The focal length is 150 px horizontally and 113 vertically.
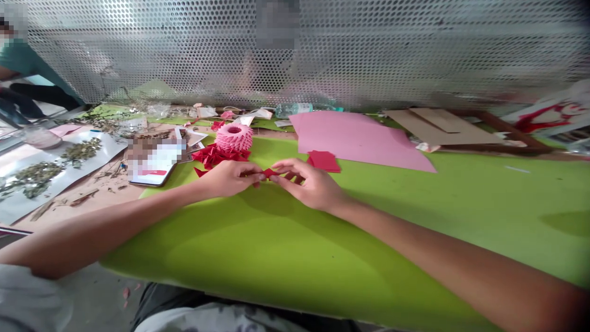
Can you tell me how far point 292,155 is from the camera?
410 mm

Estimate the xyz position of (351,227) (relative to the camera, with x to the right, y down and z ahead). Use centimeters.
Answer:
(8.1, 13.0, 29.7)

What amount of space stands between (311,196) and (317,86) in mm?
794

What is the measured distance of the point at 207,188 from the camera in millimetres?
196

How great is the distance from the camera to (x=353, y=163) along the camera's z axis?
439 mm

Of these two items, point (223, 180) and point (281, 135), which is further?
point (281, 135)

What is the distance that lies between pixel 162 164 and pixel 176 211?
0.16 m

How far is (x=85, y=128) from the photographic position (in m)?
0.25

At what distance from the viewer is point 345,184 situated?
0.38 metres

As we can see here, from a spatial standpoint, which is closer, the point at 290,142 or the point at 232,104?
the point at 290,142

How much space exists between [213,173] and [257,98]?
0.58 metres

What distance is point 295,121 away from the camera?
0.51 metres

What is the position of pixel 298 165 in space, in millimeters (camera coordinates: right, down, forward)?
(5, -1, 269)

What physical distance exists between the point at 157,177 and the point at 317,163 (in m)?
0.36

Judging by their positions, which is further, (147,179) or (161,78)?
(161,78)

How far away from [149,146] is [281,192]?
14.46 inches

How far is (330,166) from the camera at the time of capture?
40.6cm

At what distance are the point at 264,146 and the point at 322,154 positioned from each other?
0.15 m

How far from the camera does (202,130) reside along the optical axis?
403 mm

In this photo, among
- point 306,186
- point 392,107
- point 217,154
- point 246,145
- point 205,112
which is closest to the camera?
point 306,186

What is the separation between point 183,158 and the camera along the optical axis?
0.958 ft

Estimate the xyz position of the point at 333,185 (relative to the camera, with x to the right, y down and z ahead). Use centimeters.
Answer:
(5.5, 4.1, 27.9)

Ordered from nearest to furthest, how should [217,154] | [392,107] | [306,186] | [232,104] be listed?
1. [306,186]
2. [217,154]
3. [232,104]
4. [392,107]
